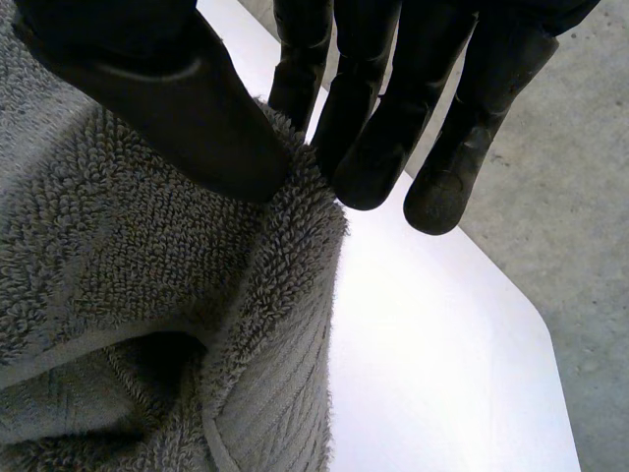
* **distance from camera to the spot at 263,28 (inches):** 24.0
* **the spot at 559,327 distance from viewpoint (inches):** 23.4
* **the spot at 395,361 vs the spot at 537,248 nearer camera:** spot at 395,361
* **viewer distance to the spot at 502,293 (inches):** 20.8
* **closer to viewer the spot at 526,310 vs the spot at 414,383:** spot at 414,383
* **3D dist the spot at 502,293 to the spot at 414,383 (inches):** 12.7
